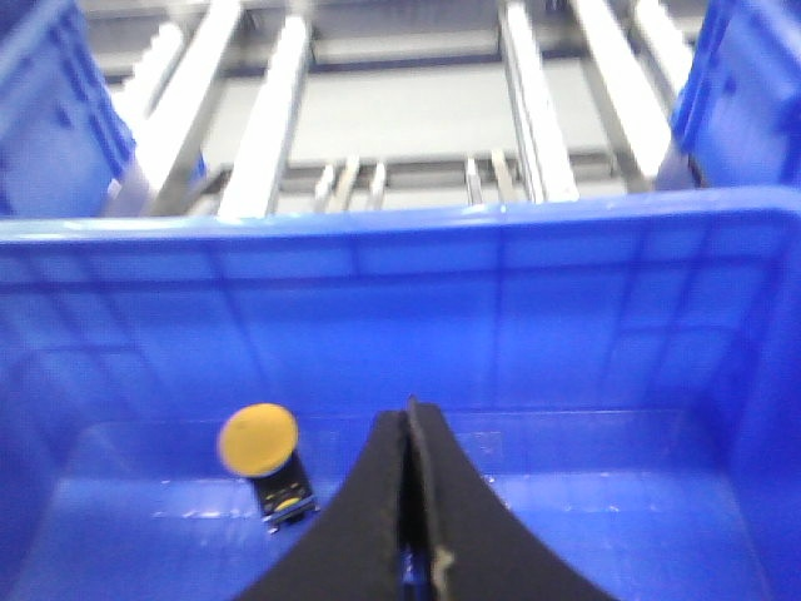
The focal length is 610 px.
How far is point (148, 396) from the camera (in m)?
0.39
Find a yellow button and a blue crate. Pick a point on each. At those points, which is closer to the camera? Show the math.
Yellow button: at (257, 438), depth ≈ 31.0 cm
Blue crate: at (65, 143), depth ≈ 51.3 cm
Compare the depths: 31.0 < 51.3
Closer to the camera: yellow button
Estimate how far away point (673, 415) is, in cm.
38.5
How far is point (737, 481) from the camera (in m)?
0.35
